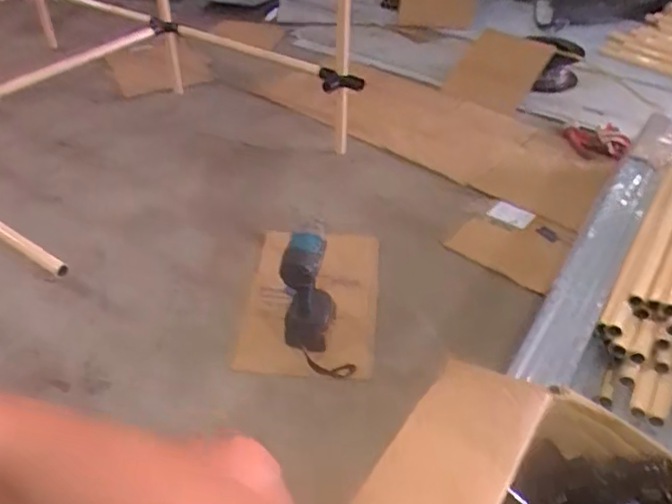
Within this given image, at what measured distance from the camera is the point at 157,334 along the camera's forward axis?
45.79 inches

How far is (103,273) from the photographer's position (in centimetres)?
128.9

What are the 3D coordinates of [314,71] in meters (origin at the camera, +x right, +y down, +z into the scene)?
(-0.059, -0.485, 1.604)

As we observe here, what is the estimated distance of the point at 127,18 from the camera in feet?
6.047

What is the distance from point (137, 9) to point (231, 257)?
988 millimetres

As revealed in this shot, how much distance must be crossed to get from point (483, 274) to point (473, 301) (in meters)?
0.066

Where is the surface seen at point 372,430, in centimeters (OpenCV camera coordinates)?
(7.0, 34.3, 115.1)

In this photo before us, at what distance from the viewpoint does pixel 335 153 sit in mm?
1658

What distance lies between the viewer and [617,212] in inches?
48.99

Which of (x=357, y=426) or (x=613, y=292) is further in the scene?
(x=357, y=426)

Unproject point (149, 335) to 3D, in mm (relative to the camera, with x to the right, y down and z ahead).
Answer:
(-365, 164, 1169)

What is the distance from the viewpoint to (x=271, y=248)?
1.269 meters

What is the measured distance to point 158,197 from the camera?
4.602ft

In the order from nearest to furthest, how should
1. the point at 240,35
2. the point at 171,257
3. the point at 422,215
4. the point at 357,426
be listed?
the point at 357,426, the point at 171,257, the point at 422,215, the point at 240,35

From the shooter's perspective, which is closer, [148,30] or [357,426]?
[357,426]

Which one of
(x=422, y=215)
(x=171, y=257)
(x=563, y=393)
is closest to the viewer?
(x=563, y=393)

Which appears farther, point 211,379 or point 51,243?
point 51,243

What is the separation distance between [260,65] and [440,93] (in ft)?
1.947

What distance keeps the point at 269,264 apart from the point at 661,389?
2.450ft

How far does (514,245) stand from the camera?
4.297ft

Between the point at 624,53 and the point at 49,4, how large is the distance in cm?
215.8

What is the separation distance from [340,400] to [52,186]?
92.3 centimetres

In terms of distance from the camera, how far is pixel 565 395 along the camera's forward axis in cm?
73.5
